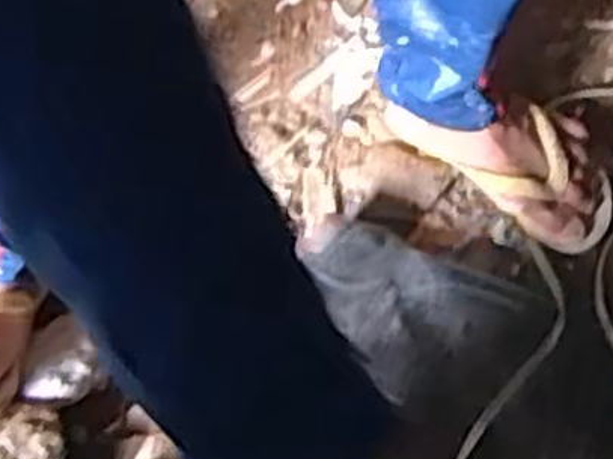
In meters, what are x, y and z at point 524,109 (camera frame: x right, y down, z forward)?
(0.201, -0.109, 0.985)

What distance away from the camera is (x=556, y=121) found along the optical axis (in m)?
0.999

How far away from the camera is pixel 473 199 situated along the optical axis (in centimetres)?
102.3

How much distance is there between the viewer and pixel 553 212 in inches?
38.43

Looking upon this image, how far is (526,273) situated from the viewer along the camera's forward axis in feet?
3.194

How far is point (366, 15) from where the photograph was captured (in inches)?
43.94

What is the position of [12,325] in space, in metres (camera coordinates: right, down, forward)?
(-0.259, 0.086, 0.924)

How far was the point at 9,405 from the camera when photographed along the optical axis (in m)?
0.895

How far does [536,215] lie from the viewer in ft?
3.209

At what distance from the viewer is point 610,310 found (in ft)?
3.121

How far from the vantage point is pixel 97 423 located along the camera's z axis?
96.9 cm
